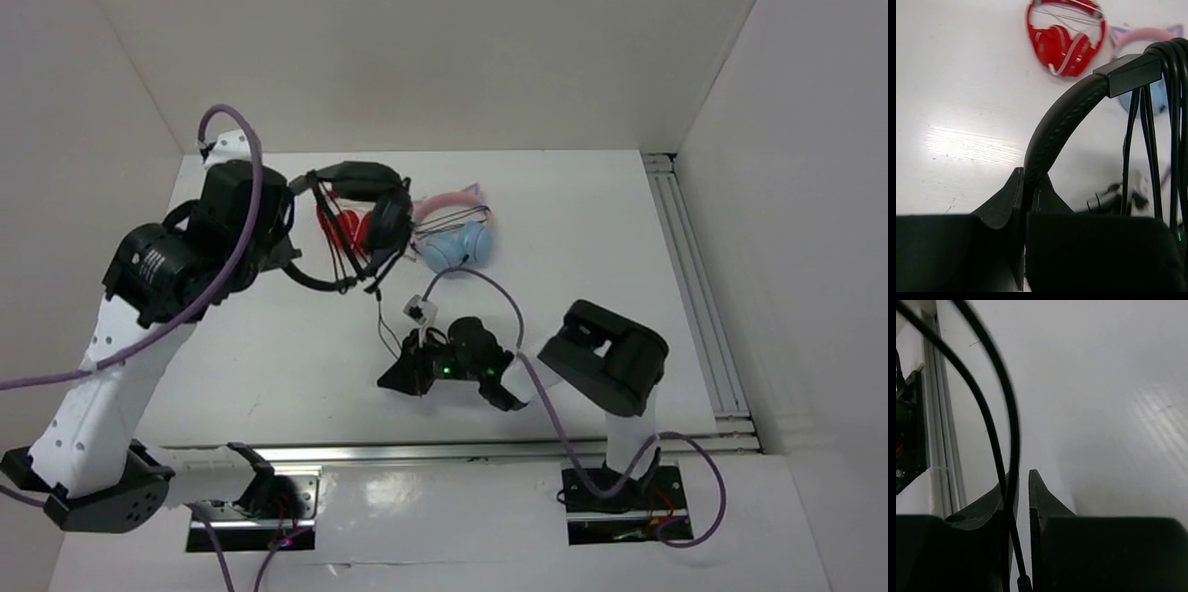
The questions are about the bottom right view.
Prompt: Give me the range from the camera to the surface at 1032,457. I need it in inches.
Response: 7.8 inches

Prompt: From this vantage point, how far off is the surface at 987,522? I need it in inches.
Response: 2.6 inches

Prompt: In terms of distance from the camera, does the surface at 929,541 exceed the surface at 1086,382?
Response: no

Prompt: Depth estimate for the surface at 1107,322, please. I need it in inches.
Response: 7.6 inches

Prompt: Quick sanity check: the surface at 1104,519 more than 3 inches out from the camera?
Response: no

Prompt: Would the surface at 954,394 be more than 30 inches from the camera in this shot?
Response: no

